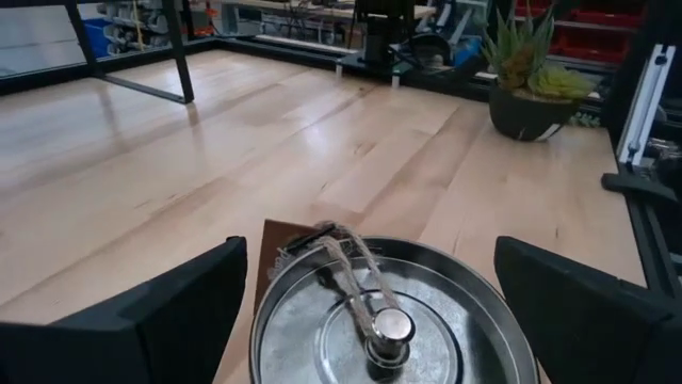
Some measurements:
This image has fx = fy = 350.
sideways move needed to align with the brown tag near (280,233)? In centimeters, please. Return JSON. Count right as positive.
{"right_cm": -3}

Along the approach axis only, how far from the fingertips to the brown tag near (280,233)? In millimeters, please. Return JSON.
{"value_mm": 14}

